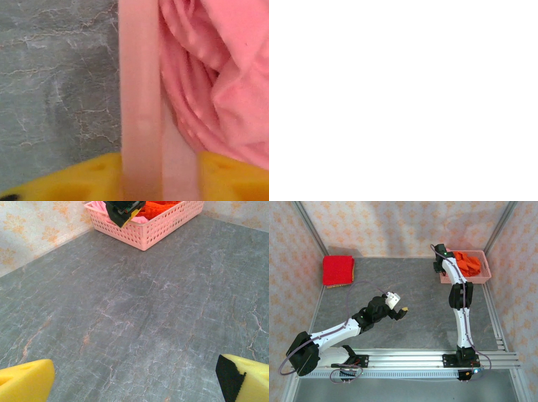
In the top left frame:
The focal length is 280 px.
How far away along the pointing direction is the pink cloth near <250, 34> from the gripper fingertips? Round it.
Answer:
3cm
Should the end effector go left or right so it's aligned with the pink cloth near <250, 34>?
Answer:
Right
